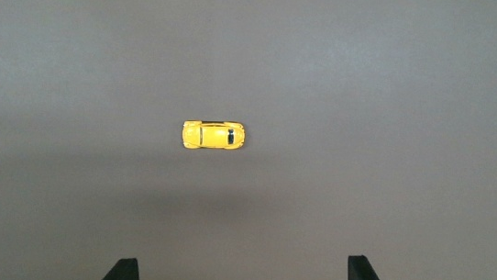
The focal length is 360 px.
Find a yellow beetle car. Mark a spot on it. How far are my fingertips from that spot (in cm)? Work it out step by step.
Where the fingertips would meet: at (244, 262), depth ≈ 16.4 cm
Yellow beetle car: at (199, 133), depth ≈ 57.6 cm
Forward = object depth - fingertip depth = 57.6 - 16.4 = 41.2 cm
Right of the fingertips ≈ -10.1 cm
Down from the fingertips ≈ -5.8 cm
Straight-line distance = √(forward² + right² + down²) = √(41.2² + (-10.1)² + (-5.8)²) = 42.8 cm
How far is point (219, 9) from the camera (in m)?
0.58
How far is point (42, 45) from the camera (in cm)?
60.1
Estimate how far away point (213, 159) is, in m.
0.61
